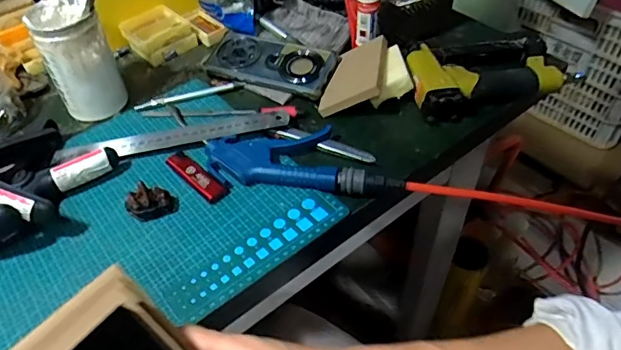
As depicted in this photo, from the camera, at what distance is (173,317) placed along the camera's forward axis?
417mm

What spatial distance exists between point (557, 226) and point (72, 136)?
1.21 m

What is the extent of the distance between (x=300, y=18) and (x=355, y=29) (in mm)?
114

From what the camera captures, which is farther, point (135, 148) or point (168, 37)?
point (168, 37)

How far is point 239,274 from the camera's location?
444 mm

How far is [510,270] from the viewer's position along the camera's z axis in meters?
1.21

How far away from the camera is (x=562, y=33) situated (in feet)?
4.42

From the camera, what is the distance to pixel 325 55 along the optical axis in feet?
2.05

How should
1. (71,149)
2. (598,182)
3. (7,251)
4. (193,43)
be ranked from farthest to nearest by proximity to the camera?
(598,182) > (193,43) > (71,149) > (7,251)

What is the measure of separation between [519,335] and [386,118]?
0.946ft

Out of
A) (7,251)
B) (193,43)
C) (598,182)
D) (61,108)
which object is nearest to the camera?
(7,251)

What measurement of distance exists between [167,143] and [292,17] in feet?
0.95

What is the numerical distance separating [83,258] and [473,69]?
506 millimetres

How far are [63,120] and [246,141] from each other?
0.798ft

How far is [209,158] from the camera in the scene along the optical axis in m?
0.53

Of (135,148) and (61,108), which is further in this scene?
(61,108)

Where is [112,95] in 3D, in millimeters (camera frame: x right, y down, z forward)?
(-242, -97, 589)

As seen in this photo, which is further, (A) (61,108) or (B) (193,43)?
(B) (193,43)

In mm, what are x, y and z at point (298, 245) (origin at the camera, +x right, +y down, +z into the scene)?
(-12, 66, 465)

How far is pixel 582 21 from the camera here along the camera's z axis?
1.27 meters

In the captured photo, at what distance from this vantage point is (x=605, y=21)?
1248 mm

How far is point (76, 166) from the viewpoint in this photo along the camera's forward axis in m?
0.50

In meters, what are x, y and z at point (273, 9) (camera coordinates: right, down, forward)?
(-0.055, -0.246, 0.722)
